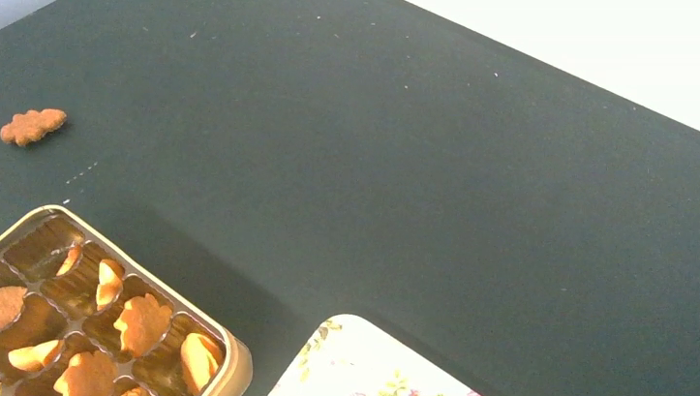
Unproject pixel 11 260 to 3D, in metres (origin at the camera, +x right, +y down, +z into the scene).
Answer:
(-0.225, 0.042, 0.274)

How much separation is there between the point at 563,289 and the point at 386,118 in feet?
0.68

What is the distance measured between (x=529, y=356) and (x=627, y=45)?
299 millimetres

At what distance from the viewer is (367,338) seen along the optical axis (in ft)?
0.92

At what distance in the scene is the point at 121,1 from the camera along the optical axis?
0.50m

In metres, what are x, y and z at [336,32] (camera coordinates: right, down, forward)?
(-0.015, -0.184, 0.463)

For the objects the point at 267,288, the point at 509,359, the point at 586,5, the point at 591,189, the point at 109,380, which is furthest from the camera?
the point at 586,5

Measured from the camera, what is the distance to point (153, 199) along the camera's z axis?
350mm

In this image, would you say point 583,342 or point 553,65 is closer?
point 583,342

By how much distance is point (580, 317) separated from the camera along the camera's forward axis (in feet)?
0.96

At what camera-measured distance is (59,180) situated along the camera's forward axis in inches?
14.27

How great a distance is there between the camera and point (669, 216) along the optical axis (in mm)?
335

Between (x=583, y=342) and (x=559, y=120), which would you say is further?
(x=559, y=120)

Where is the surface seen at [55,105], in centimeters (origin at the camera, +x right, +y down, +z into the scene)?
(-29.4, -9.3, 41.2)

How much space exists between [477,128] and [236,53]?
26.3 cm

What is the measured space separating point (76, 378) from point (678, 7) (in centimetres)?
50.8

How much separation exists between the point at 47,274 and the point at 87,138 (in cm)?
15.1

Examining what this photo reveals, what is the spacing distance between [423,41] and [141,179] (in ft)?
1.04

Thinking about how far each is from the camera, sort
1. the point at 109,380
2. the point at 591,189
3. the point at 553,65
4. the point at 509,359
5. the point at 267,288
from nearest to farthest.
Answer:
the point at 109,380 < the point at 509,359 < the point at 267,288 < the point at 591,189 < the point at 553,65

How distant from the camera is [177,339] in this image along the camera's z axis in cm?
25.5

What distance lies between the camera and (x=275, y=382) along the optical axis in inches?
10.78

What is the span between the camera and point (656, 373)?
0.27m
